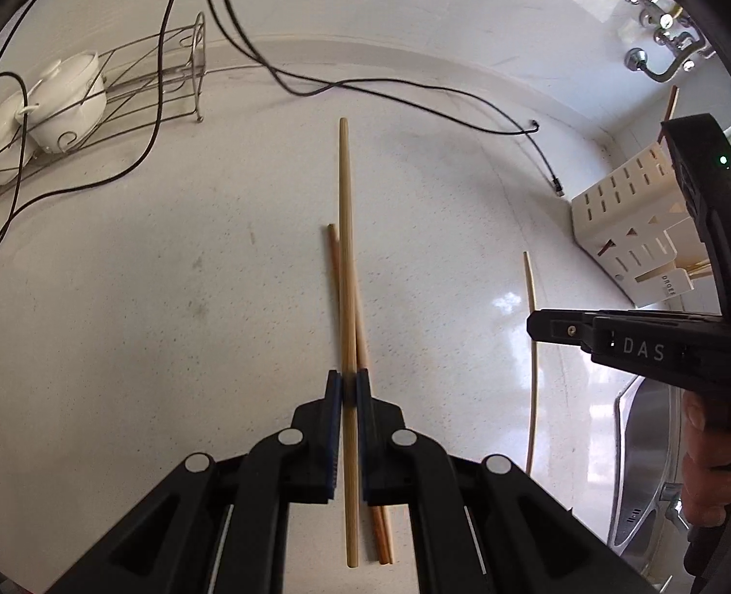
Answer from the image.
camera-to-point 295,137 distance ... 229 millimetres
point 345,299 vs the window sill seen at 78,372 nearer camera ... Window sill not found
